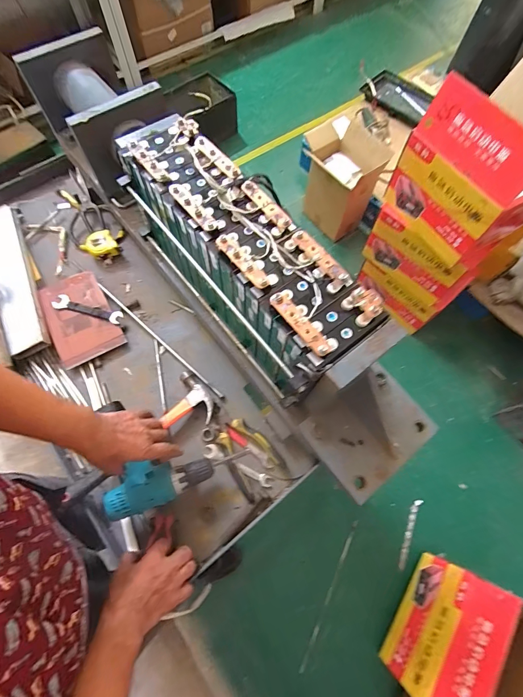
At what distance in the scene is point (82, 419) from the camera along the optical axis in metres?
0.45

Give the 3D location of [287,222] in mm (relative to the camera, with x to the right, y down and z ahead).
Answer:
(40, -190, 496)

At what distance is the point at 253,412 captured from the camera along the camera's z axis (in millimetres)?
703

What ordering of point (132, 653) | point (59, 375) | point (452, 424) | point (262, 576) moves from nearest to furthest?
point (132, 653) → point (59, 375) → point (262, 576) → point (452, 424)

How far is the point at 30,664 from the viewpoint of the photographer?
9.57 inches

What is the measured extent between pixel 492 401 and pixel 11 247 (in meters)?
1.78

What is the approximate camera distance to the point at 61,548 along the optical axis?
0.34 meters

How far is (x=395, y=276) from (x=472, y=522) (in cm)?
97.2

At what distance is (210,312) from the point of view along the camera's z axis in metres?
0.66

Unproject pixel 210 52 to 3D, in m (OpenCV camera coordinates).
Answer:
(-0.336, -1.957, 2.183)

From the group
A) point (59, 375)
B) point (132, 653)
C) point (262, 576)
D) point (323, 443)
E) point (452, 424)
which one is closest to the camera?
point (132, 653)

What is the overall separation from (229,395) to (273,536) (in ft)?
2.64

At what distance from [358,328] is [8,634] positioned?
0.44m

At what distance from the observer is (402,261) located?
126.3 centimetres

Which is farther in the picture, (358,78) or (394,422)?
(358,78)

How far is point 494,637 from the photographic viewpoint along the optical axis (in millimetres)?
793

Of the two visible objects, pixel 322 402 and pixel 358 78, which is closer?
pixel 322 402

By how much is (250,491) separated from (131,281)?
55.4 centimetres

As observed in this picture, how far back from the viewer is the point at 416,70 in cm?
202.2

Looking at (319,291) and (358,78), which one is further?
(358,78)

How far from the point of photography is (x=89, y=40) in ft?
2.39

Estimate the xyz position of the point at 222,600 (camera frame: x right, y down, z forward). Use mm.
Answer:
(-135, 876, 1149)

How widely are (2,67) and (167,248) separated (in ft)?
7.25
